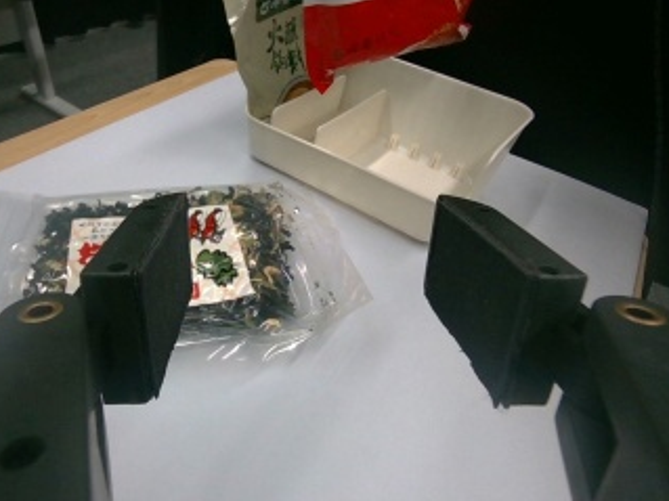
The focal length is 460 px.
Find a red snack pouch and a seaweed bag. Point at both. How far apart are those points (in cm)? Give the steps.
Red snack pouch: pixel (363, 30), depth ≈ 33.7 cm
Seaweed bag: pixel (279, 286), depth ≈ 32.0 cm
Gap across the image ≈ 19.9 cm
Depth gap = 33.7 - 32.0 = 1.7 cm
Distance = √(gap across the image² + depth gap²) = √(19.9² + 1.7²) = 20.0 cm
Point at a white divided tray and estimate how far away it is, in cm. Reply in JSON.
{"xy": [397, 139], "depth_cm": 49.1}
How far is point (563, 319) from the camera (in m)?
0.077
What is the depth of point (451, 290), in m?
0.099
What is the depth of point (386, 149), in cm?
49.8
